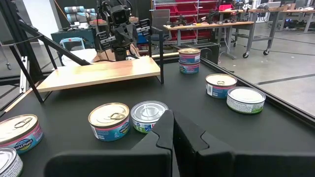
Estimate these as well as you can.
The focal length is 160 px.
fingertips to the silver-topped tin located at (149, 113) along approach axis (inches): 8
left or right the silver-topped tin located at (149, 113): left
